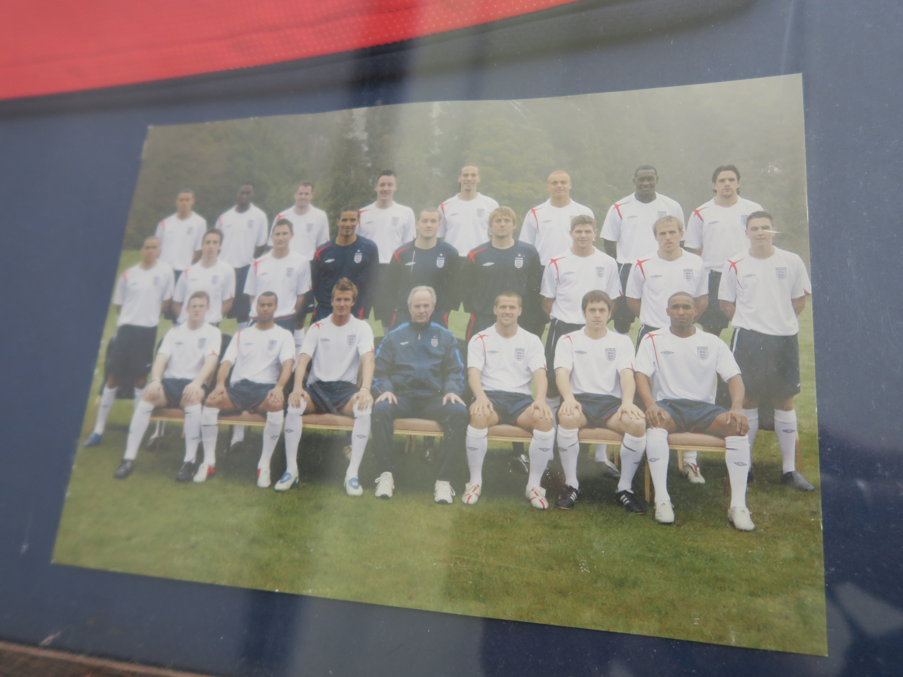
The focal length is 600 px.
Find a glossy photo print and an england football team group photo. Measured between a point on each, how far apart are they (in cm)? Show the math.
Glossy photo print: at (470, 362), depth ≈ 23.9 cm
England football team group photo: at (493, 363), depth ≈ 23.8 cm
Gap across the image ≈ 0.9 cm
Depth gap = 23.9 - 23.8 = 0.1 cm
Total distance = sqrt(gap across the image^2 + depth gap^2) = sqrt(0.9^2 + 0.1^2) = 0.9 cm
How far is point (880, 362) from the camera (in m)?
0.21
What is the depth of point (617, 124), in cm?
23.5
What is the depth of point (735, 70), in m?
0.23
